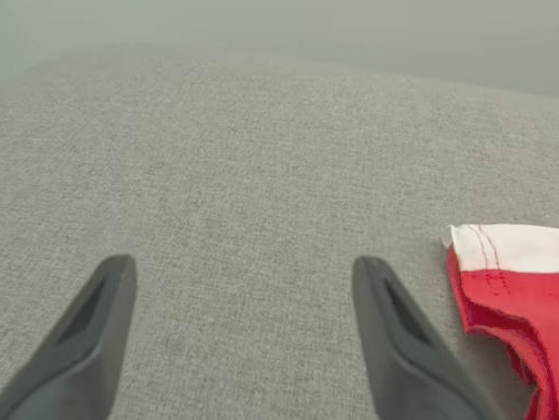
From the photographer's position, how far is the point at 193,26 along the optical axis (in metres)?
0.768

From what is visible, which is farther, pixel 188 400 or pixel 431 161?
pixel 431 161

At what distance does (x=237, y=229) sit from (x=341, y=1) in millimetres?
556

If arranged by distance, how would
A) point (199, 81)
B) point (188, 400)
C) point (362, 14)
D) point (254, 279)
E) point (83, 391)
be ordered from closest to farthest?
point (83, 391)
point (188, 400)
point (254, 279)
point (199, 81)
point (362, 14)

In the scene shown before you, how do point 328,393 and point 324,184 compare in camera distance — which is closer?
point 328,393

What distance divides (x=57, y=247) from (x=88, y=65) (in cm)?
23.0

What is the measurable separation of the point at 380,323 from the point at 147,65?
377 millimetres

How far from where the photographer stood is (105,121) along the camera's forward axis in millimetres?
336

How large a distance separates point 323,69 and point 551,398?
13.33 inches

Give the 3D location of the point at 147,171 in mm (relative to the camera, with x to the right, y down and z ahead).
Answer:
(-72, -22, 290)

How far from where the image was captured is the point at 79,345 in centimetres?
8.0

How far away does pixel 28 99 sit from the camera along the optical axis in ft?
1.212

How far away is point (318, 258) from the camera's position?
0.246 m

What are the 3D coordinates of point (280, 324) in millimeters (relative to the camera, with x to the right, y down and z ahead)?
(0, 45, 215)

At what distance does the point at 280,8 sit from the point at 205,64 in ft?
1.161

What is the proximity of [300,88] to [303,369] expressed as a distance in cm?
25.0

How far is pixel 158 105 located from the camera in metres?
0.359

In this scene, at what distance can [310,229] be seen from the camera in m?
0.262

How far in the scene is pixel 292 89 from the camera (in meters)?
0.400

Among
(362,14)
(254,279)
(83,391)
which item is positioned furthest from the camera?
(362,14)

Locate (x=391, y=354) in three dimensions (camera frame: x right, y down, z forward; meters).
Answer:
(0.017, 0.022, 0.083)

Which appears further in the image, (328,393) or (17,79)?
(17,79)

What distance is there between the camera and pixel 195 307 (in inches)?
8.54
